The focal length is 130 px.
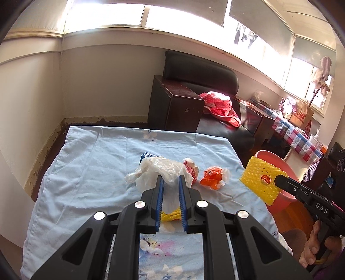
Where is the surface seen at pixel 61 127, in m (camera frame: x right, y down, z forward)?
(-1.118, -0.190, 0.998)

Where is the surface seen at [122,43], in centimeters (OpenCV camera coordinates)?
(-41.3, -87.2, 81.0)

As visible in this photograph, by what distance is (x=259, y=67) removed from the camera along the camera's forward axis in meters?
1.310

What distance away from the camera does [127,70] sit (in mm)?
1004

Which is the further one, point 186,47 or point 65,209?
point 186,47

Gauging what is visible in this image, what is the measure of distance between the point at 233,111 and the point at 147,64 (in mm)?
899

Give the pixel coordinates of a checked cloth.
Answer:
(297, 137)

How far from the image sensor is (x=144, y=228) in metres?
0.064

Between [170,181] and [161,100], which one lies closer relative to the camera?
[170,181]

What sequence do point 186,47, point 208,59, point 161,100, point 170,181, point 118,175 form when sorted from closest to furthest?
1. point 170,181
2. point 118,175
3. point 161,100
4. point 186,47
5. point 208,59

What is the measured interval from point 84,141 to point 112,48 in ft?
3.309

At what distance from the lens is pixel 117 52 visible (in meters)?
0.860

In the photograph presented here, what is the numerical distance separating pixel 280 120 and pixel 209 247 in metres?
1.770

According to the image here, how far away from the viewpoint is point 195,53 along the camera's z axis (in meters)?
1.026

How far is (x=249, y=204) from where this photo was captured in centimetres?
25.0

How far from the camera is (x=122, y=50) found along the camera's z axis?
0.861m

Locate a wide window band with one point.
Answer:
(150,15)

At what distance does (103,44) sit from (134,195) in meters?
1.199

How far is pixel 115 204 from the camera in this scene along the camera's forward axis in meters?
0.206
